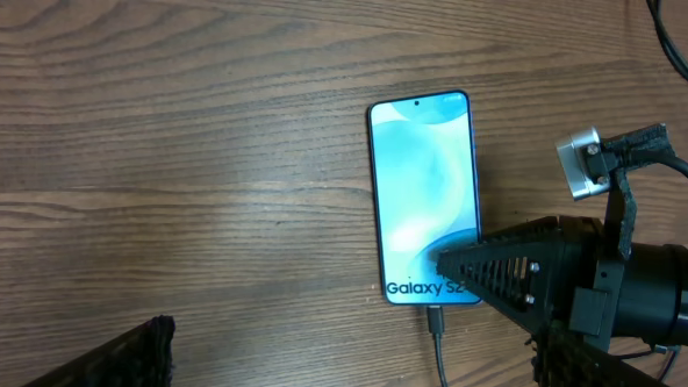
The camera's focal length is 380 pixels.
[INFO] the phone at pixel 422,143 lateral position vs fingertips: Right: 1.9 in.
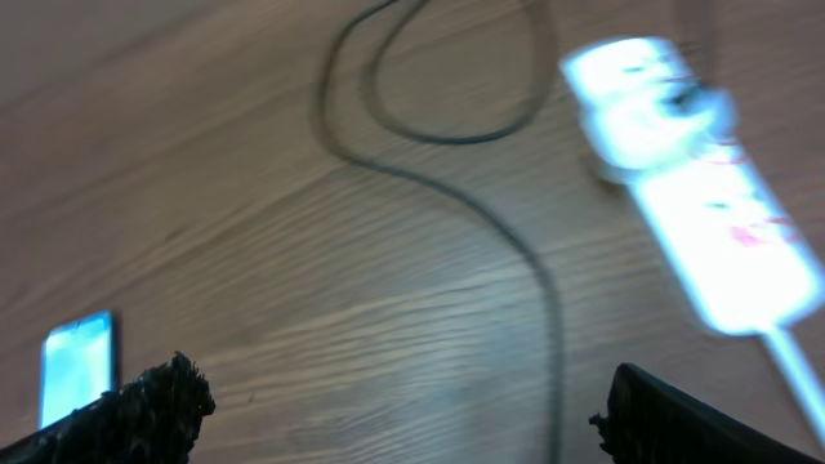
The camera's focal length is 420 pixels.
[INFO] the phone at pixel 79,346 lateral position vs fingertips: Left: 11.4 in.
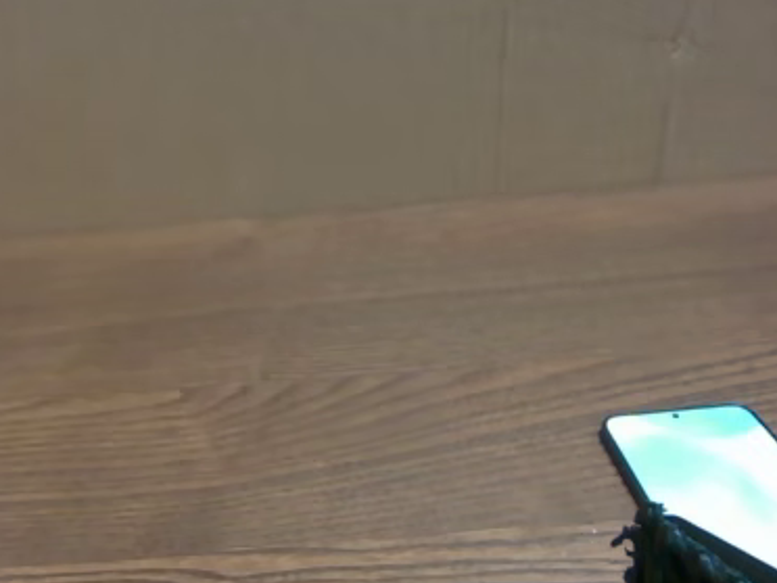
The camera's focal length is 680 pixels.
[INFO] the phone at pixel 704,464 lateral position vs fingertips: Right: 7.0 in.
